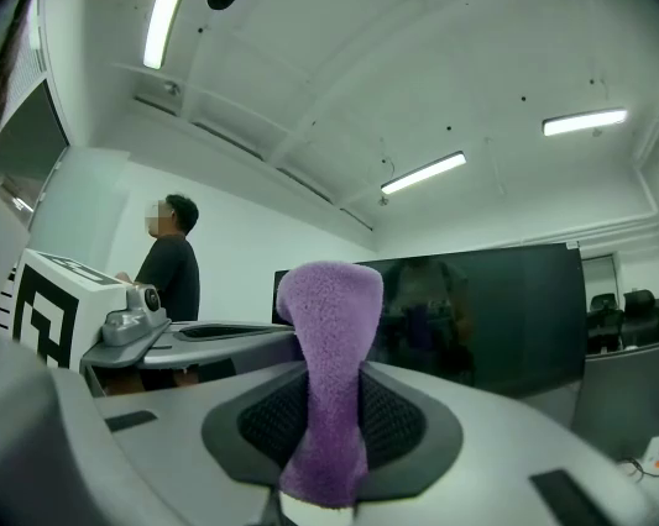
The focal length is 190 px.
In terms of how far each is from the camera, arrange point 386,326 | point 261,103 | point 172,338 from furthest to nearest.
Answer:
point 261,103 > point 386,326 > point 172,338

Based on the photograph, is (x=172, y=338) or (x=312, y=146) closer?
(x=172, y=338)

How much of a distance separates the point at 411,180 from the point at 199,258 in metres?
2.733

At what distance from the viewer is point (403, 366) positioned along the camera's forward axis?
0.259 m

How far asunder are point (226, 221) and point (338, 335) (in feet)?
8.074

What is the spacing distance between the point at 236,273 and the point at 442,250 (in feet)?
10.310

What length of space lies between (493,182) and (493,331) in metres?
3.438

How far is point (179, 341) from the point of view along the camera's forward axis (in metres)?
0.096

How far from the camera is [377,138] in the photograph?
7.530 feet

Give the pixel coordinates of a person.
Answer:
(170, 271)

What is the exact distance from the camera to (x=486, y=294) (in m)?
0.219

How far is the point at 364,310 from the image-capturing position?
10.4cm

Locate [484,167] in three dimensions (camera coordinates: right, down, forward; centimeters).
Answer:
(234.5, -149.1, 217.7)

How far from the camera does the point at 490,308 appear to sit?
211 millimetres

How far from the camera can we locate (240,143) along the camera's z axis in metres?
2.434

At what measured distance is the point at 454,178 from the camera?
2564 mm

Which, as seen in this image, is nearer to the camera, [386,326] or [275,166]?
[386,326]

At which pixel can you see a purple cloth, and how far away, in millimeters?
(327,325), 97 millimeters

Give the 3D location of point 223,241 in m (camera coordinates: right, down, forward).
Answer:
(-1.264, -0.263, 2.050)
